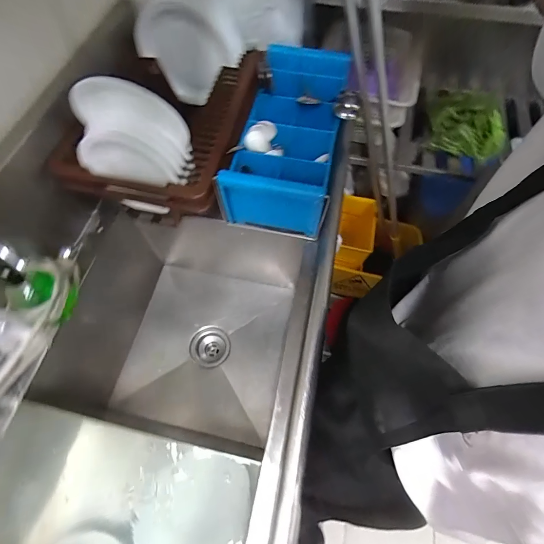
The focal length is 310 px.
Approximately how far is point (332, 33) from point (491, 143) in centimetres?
66.1

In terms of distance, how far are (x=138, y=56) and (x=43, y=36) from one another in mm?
269

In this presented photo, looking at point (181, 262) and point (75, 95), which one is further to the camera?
point (181, 262)

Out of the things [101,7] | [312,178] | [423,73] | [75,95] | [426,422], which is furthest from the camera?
[423,73]

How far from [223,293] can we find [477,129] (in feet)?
3.253

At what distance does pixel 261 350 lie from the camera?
0.913m

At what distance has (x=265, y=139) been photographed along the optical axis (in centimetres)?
70.9

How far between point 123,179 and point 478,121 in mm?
1071

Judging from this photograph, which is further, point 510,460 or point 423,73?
point 423,73

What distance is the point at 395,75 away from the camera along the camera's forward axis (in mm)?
1027

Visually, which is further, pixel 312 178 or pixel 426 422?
pixel 312 178

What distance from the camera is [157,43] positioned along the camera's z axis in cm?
73.1

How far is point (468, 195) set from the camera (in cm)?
98.0

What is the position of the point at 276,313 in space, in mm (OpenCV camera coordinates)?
(14, 127, 964)

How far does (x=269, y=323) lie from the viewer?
0.951 meters

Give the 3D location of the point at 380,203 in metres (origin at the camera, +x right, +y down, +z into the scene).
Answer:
(0.413, -0.263, 1.187)

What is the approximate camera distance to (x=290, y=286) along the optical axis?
967 mm

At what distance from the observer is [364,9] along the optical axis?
665mm

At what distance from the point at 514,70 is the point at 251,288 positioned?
1.228 m

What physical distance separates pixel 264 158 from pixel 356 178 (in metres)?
0.765

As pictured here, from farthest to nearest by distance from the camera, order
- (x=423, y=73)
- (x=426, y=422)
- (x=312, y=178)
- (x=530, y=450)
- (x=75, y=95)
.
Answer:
(x=423, y=73) > (x=312, y=178) > (x=75, y=95) > (x=426, y=422) > (x=530, y=450)

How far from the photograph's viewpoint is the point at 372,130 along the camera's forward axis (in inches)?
40.64

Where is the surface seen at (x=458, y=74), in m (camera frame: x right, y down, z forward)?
(0.688, -0.730, 1.151)
